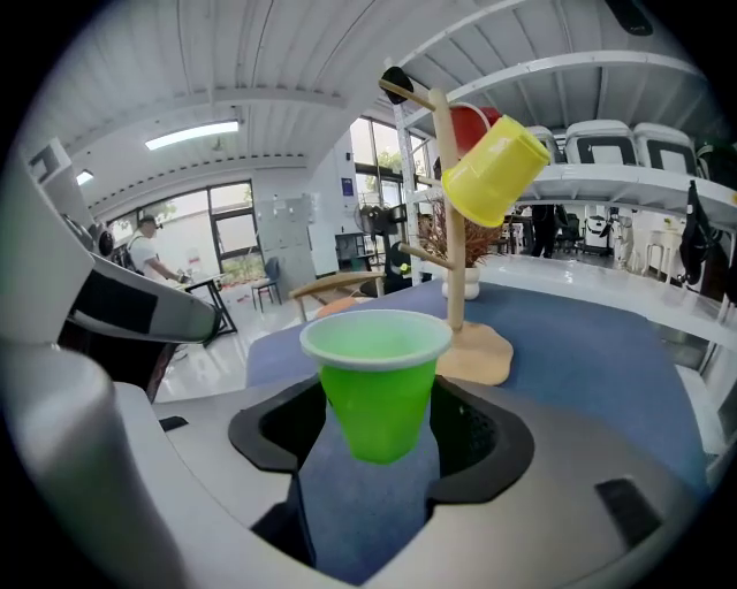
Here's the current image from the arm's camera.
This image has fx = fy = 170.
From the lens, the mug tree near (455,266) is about 18.8cm away.
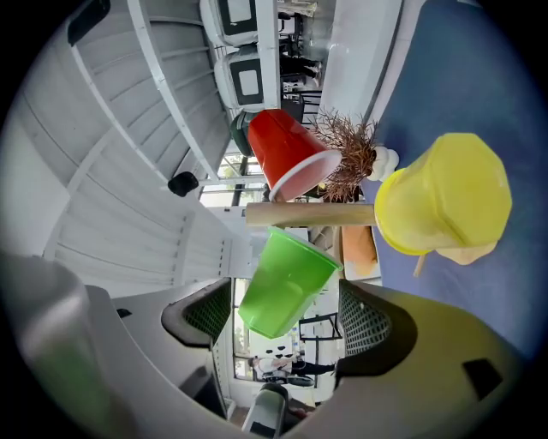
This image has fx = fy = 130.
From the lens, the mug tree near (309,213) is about 10.3cm away.
